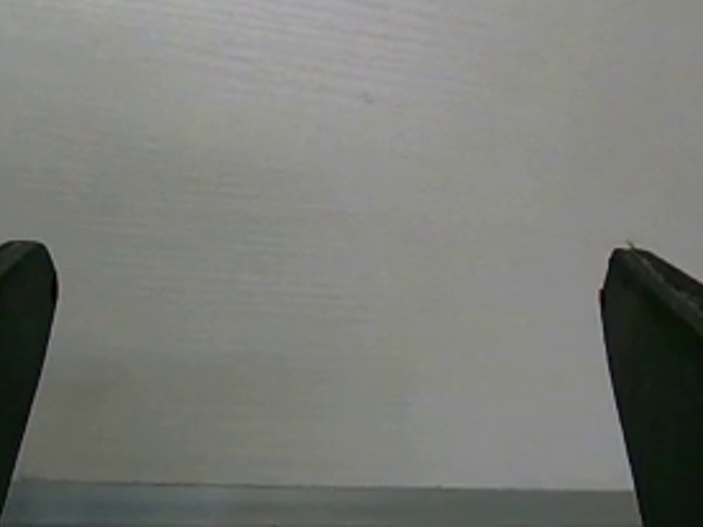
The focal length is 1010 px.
Input: Depth to the point at <218, 113>, please. Give it in meters.
Output: approximately 0.314 metres
Input: Please report the distance between the lens and the point at <369, 182>. Give it in meters.
Output: approximately 0.330 metres
Input: Work out how far the point at <481, 505> is from the camera's viewpoint. Give it in meters.
Output: approximately 0.367 metres
Input: What depth does the camera see the point at <323, 221> at in meters?
Output: approximately 0.330 metres
